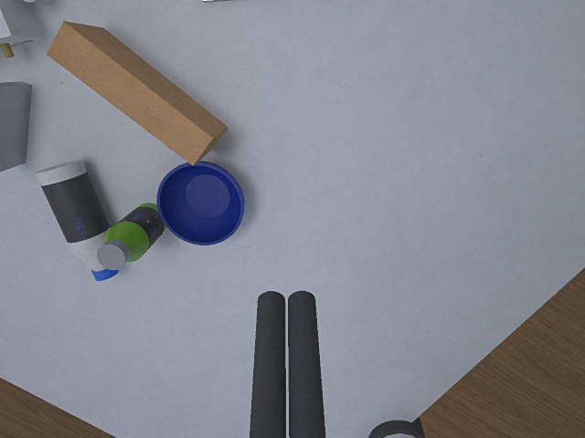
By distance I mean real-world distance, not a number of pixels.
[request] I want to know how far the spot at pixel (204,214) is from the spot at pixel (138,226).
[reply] Around 9 cm.
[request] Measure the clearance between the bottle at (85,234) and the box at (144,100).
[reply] Around 10 cm.
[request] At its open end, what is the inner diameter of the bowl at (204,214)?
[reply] Around 10 cm.
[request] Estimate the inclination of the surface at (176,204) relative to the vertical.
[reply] Around 43°.
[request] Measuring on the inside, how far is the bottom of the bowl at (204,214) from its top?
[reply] Around 4 cm.
